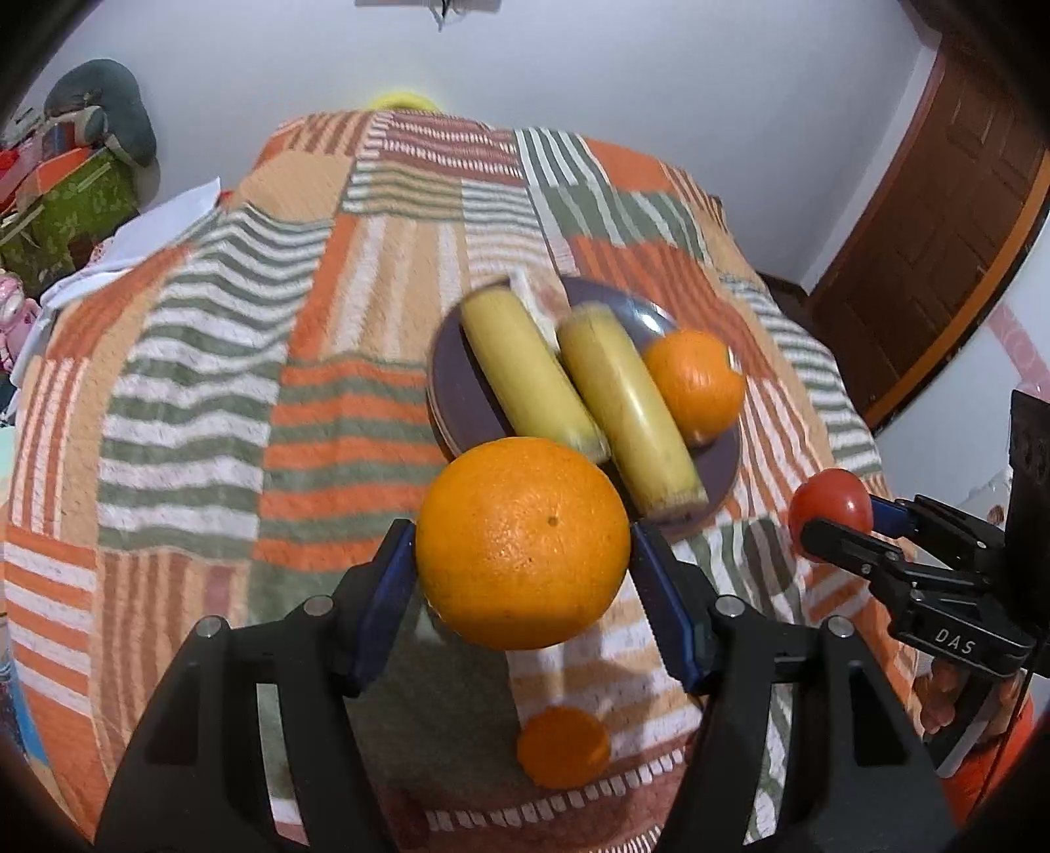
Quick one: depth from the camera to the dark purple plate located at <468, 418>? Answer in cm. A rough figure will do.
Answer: 19 centimetres.
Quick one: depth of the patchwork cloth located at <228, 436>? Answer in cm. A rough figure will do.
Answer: 16 centimetres.
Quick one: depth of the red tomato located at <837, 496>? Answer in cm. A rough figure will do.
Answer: 15 centimetres.
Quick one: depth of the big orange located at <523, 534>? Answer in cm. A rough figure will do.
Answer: 10 centimetres.
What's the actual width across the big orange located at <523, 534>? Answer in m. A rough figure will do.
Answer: 0.06 metres.
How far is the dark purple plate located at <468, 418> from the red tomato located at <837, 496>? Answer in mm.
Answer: 184 millimetres.
